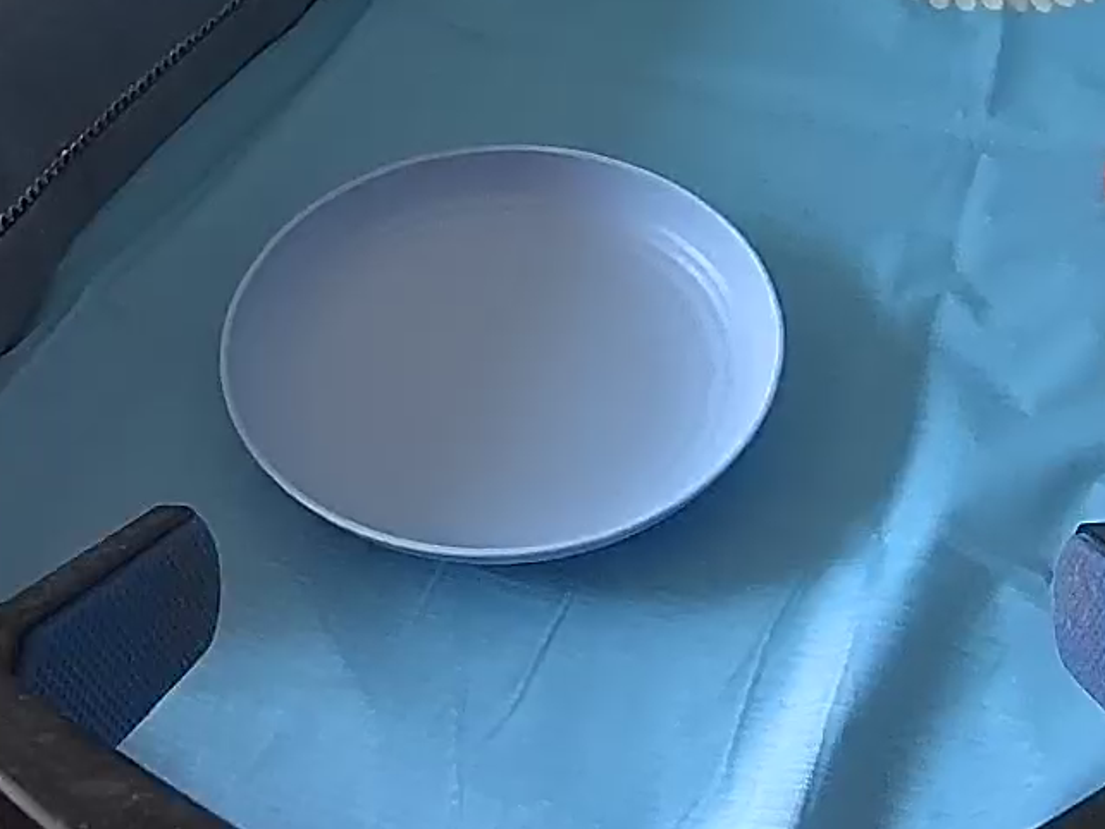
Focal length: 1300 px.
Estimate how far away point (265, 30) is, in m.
0.626
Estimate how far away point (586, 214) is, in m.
0.514
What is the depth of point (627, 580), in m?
0.403
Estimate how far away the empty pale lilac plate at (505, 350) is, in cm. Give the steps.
Real size ≈ 19.8 cm
Edge pixels: (219, 356), (783, 356)
Apparent size = 783 - 219 = 564 px
Depth = focal length · real size / apparent size = 1300 · 19.8 / 564 = 45.6 cm
